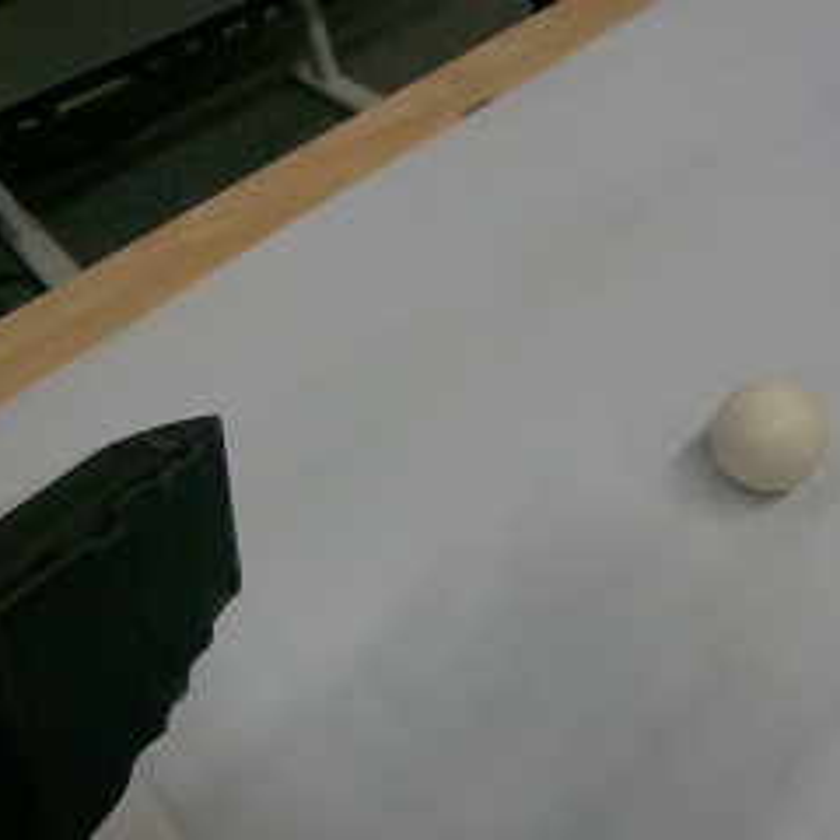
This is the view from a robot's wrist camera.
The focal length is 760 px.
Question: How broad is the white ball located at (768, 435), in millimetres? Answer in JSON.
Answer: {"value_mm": 38}

